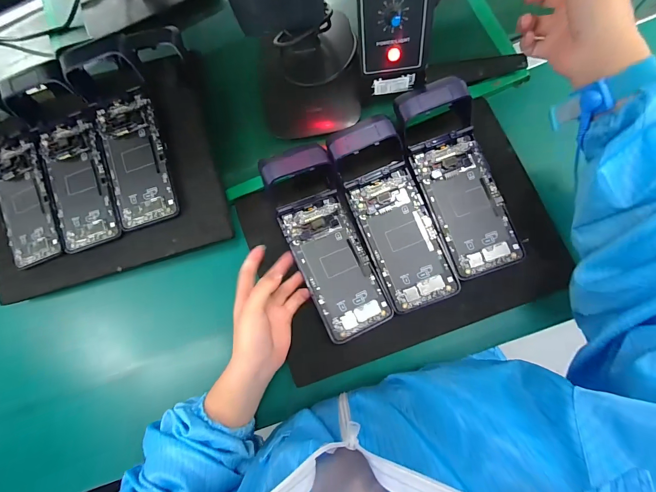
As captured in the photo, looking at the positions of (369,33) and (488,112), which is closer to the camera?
(369,33)

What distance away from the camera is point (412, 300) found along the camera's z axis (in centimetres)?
36.3

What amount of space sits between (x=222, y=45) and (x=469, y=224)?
424 millimetres

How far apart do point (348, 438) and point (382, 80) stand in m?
0.357

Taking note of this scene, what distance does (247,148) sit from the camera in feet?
1.341

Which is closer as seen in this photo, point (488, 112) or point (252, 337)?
point (252, 337)

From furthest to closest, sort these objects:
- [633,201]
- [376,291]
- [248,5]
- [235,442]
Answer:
[376,291] → [235,442] → [633,201] → [248,5]

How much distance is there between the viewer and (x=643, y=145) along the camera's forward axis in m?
0.244

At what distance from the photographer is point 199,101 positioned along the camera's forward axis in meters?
0.403

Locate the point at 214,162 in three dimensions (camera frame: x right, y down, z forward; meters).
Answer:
(-0.140, -0.103, 0.392)

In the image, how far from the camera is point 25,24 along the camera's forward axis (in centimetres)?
54.8

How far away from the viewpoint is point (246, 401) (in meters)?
0.324

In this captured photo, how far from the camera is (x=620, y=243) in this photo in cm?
26.1

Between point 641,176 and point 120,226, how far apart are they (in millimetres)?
514

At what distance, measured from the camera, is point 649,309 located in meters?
0.228

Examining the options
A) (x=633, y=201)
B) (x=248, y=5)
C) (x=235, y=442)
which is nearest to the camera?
(x=248, y=5)

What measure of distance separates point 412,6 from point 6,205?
0.540 metres

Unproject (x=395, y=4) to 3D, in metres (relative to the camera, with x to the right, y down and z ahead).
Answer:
(0.063, -0.227, 0.300)

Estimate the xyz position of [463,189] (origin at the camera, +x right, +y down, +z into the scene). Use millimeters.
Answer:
(158, -66, 372)

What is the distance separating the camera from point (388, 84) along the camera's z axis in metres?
0.371

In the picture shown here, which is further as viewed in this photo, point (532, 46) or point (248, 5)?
point (532, 46)

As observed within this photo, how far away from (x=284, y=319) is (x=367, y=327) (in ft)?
0.304

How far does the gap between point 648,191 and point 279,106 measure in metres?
0.381
